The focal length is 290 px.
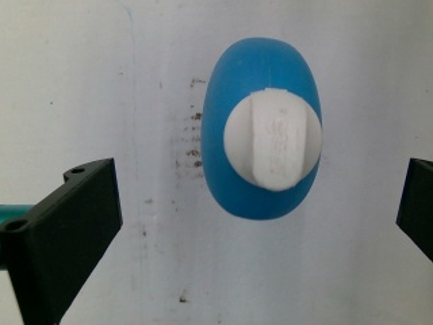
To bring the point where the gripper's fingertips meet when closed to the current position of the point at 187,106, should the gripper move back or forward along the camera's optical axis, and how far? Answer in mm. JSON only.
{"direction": "forward", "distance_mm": 172}

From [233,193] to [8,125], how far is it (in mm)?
271

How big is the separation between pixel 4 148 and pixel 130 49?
153mm

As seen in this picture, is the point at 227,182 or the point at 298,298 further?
the point at 298,298

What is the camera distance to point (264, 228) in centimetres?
28.7

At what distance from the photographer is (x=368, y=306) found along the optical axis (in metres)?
0.287

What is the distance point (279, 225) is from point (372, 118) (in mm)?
140

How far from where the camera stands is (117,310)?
29.3 cm

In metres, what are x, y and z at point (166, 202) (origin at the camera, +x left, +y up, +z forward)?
(0.047, -0.039, 0.288)

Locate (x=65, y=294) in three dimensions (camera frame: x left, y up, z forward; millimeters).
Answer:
(36, -32, 72)

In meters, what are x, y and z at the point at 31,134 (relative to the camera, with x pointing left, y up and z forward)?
(0.176, 0.027, 0.289)

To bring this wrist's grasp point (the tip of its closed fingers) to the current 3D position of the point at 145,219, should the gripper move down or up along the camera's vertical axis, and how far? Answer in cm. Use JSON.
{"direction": "down", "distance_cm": 4.8}

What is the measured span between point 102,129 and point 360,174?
0.256 m

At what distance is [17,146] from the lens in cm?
29.0

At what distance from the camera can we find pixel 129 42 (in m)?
0.284

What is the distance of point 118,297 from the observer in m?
0.293

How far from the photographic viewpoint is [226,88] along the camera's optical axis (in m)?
0.115

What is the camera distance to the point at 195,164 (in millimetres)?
286

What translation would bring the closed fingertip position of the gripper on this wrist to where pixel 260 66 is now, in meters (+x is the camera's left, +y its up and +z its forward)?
(-0.002, 0.046, 0.004)

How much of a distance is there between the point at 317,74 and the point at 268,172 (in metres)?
0.229

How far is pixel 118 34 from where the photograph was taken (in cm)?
28.5

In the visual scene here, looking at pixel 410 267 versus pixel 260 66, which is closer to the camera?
pixel 260 66

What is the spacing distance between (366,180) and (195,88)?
0.190 meters

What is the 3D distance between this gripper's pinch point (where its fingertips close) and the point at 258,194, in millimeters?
5

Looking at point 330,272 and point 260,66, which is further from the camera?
point 330,272
